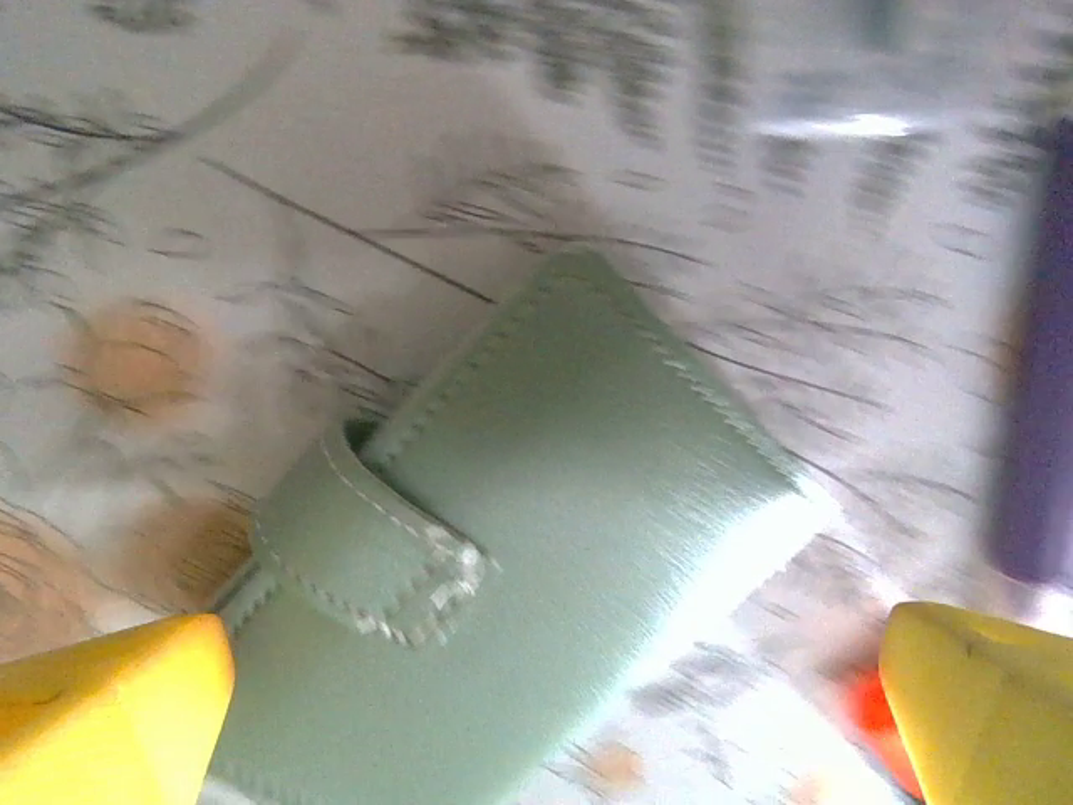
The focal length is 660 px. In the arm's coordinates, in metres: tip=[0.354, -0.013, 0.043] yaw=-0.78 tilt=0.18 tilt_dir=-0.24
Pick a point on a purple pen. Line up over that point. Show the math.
Purple pen: at (1040, 405)
Where the gripper would land: (537, 571)
Gap right in the picture ≈ 0.101 m
Gap up in the picture ≈ 0.019 m
Picture right, in the arm's axes = (cos(yaw), sin(yaw)) = (cos(-0.78), sin(-0.78)) = (0.711, -0.703)
Picture up, in the arm's axes = (-sin(yaw), cos(yaw)) = (0.703, 0.711)
Move = gap right × picture right + gap up × picture up = 0.101 × (0.711, -0.703) + 0.019 × (0.703, 0.711) = (0.085, -0.057) m
Goal = tip + move = (0.354, -0.013) + (0.085, -0.057) = (0.439, -0.070) m
Distance to move = √(0.085² + (-0.057)²) = 0.102 m
Lined up before the move (within 0.02 m)? 0.102 ≥ 0.02, so no
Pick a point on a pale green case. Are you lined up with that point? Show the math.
Pale green case: at (522, 555)
Where the gripper would land: (537, 571)
Gap right in the picture ≈ -0.003 m
Gap up in the picture ≈ 0.003 m
Picture right, in the arm's axes = (cos(yaw), sin(yaw)) = (cos(-0.78), sin(-0.78)) = (0.711, -0.703)
Picture up, in the arm's axes = (-sin(yaw), cos(yaw)) = (0.703, 0.711)
Move = gap right × picture right + gap up × picture up = -0.003 × (0.711, -0.703) + 0.003 × (0.703, 0.711) = (0.000, 0.004) m
Goal = tip + move = (0.354, -0.013) + (0.000, 0.004) = (0.354, -0.009) m
Distance to move = √(0.000² + 0.004²) = 0.004 m
Lined up (within 0.02 m)? 0.004 < 0.02, so yes
